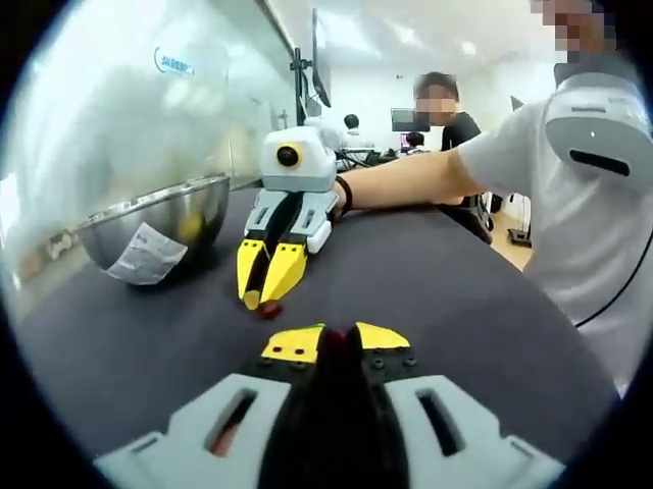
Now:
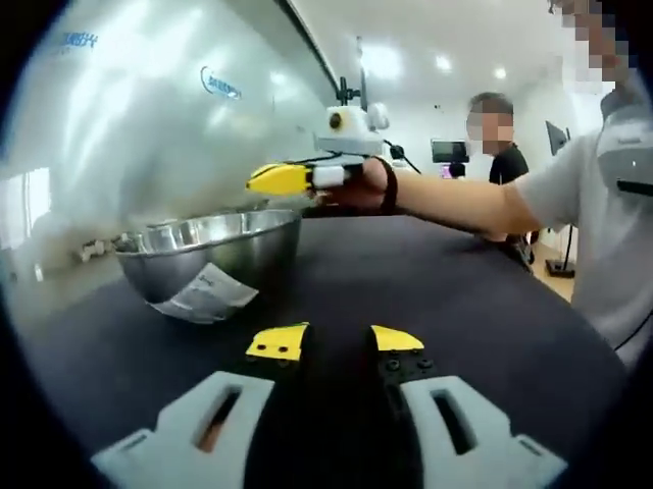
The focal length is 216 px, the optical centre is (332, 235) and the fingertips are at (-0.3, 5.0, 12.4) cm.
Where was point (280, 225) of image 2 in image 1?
[208, 183]
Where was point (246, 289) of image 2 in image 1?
[176, 245]
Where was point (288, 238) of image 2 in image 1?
[216, 196]
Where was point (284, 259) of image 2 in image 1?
[212, 217]
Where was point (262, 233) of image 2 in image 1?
[192, 191]
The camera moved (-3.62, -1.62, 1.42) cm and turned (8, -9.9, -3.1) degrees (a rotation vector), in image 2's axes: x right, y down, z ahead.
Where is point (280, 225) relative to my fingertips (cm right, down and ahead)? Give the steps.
Match in image 1: (208, 183)
Lens distortion: too large to triangulate
Depth ≈ 15.5 cm
Right of the camera = (x - centre x) * depth / focal length = (280 - 332) * 15.5 / 216 = -3.7 cm
Down from the camera = (y - centre y) * depth / focal length = (225 - 235) * 15.5 / 216 = -0.7 cm
Offset = (right, down, depth) - fingertips = (-3.7, -0.7, 15.5) - (-0.3, 5.0, 12.4) = (-3.4, -5.7, 3.1) cm
If I closed now, would that point be between the fingertips? no
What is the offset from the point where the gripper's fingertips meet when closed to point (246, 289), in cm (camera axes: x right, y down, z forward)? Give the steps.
Match in image 1: (176, 245)
Lens distortion: too large to triangulate
Depth ≈ 14.5 cm
Right of the camera ≈ -6.3 cm
Down from the camera ≈ 3.9 cm
Offset = (right, down, depth) - fingertips = (-6.3, 3.9, 14.5) - (-0.3, 5.0, 12.4) = (-6.0, -1.1, 2.1) cm
If I closed now, would that point be between the fingertips? no
